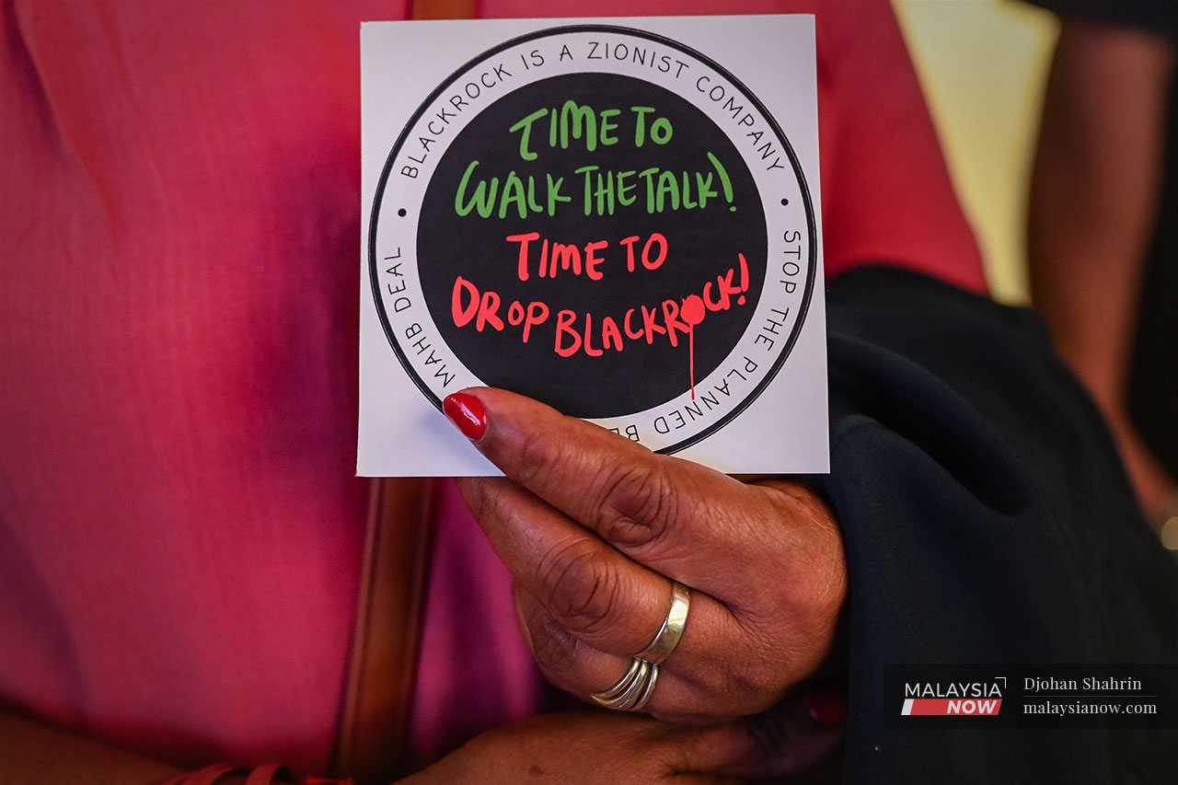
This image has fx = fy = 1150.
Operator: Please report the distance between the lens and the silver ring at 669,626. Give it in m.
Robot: 0.249
